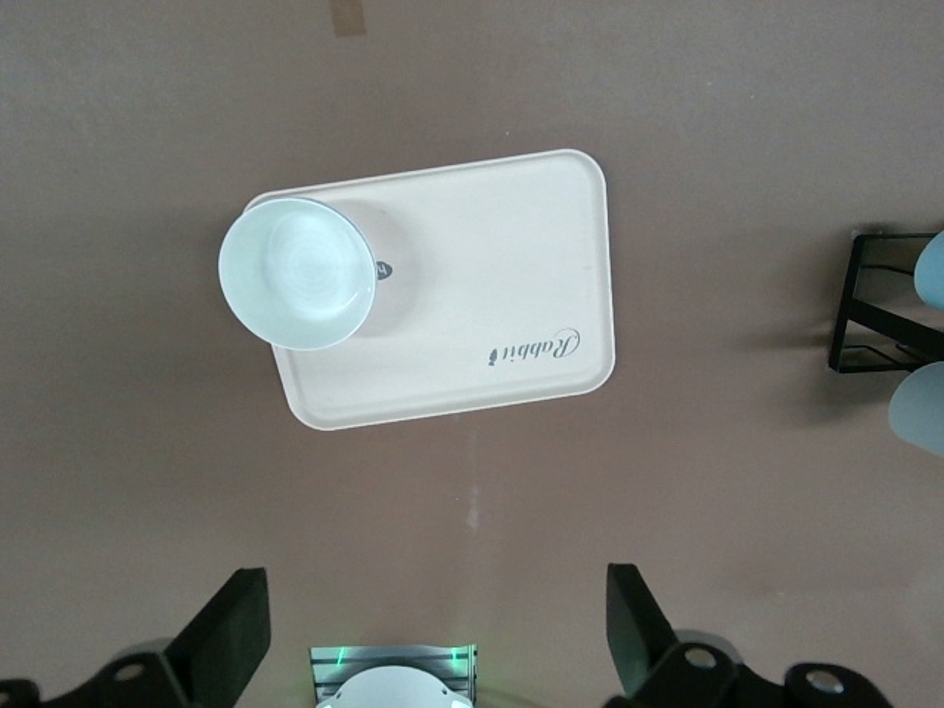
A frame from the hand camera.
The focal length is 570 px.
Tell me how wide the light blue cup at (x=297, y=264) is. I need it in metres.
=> 0.118
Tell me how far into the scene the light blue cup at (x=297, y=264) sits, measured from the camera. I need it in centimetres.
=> 47.6
